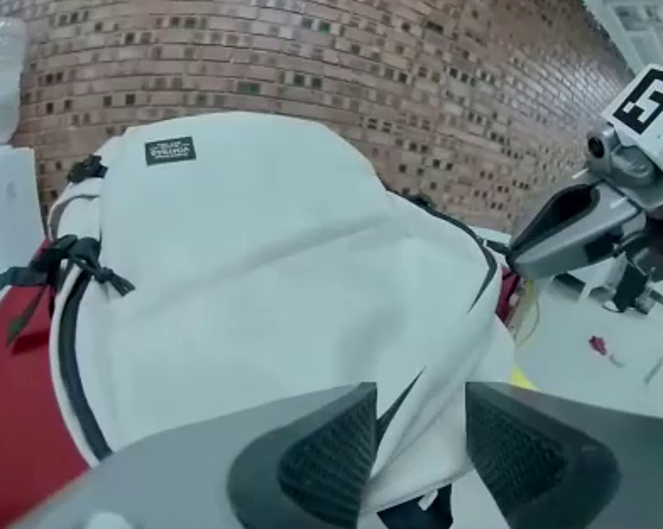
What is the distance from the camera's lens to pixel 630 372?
0.805 metres

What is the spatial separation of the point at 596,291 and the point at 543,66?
2106mm

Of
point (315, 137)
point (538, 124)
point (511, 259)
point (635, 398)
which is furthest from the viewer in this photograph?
point (538, 124)

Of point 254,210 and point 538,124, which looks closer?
point 254,210

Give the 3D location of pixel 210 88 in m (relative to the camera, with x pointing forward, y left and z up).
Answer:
(0.881, 0.499, 0.648)

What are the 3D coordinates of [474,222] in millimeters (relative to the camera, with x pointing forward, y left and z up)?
(1418, -883, 275)

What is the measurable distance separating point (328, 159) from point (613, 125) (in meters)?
0.237

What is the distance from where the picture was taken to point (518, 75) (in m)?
0.984

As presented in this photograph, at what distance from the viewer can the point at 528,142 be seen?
120.5cm

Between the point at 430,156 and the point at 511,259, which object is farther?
the point at 430,156

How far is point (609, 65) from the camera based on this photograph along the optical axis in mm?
931

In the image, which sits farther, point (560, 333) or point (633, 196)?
point (560, 333)

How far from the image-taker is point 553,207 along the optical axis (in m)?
0.160

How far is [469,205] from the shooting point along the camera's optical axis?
1350 mm

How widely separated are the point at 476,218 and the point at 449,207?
24.5 cm

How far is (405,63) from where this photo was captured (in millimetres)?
930

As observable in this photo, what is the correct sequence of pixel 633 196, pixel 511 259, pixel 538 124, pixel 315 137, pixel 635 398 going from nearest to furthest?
pixel 633 196 → pixel 511 259 → pixel 315 137 → pixel 635 398 → pixel 538 124

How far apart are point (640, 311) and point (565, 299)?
107.6 centimetres

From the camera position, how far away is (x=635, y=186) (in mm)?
87

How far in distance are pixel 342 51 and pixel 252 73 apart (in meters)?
0.363

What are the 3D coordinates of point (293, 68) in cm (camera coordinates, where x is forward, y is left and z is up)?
(89.5, 19.5, 75.9)

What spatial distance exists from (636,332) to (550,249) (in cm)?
251.4

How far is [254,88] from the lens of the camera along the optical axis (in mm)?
911
